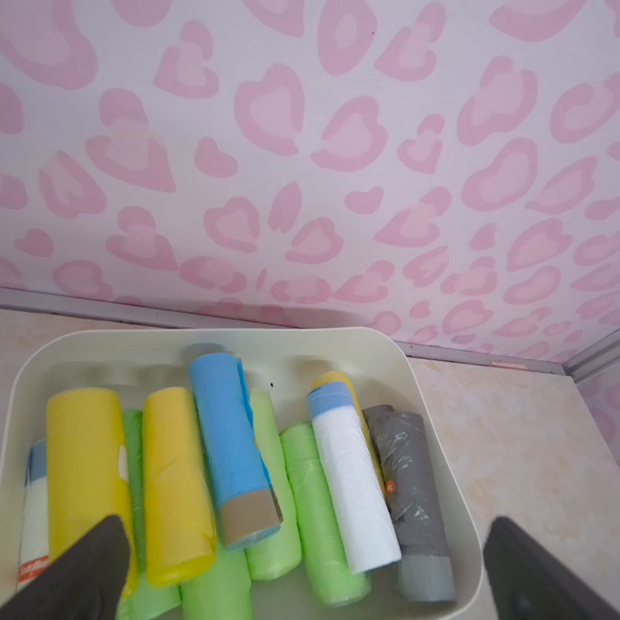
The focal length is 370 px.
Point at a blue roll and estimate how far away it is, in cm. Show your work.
Position in the image: (233, 450)
Edges: (207, 354), (255, 544)
Size in pixels = √((255 - 207)² + (544 - 354)²) = 196 px
Physical size ≈ 14.7 cm
Distance from the camera = focal length · physical size / size in pixels = 370 · 14.7 / 196 = 27.8 cm
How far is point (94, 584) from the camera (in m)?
0.080
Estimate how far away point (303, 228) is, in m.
0.379
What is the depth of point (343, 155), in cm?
32.2
